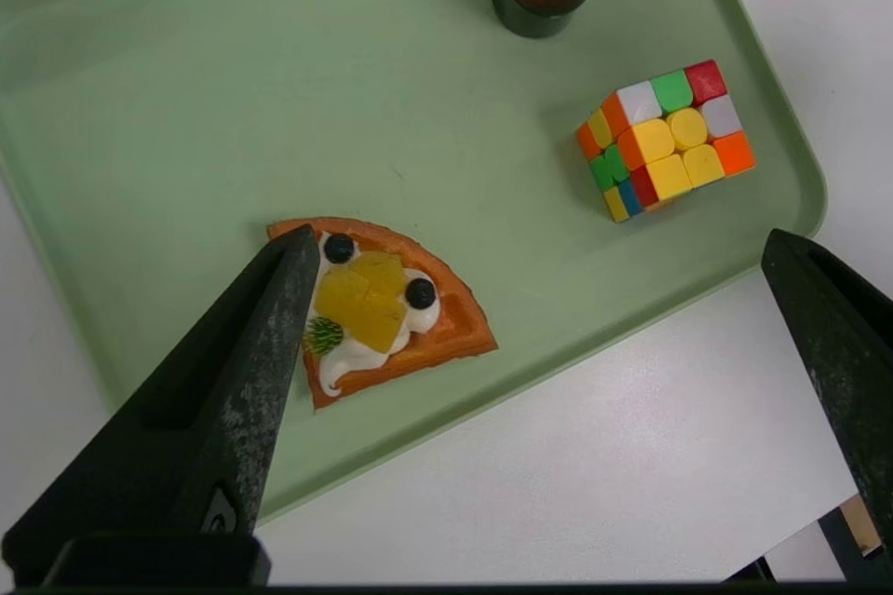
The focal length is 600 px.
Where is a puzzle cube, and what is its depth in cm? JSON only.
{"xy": [663, 141], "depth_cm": 27.4}
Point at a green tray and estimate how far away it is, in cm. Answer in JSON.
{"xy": [245, 76], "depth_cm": 29.4}
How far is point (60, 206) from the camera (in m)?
0.27
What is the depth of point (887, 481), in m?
0.08
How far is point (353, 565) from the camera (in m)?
0.28
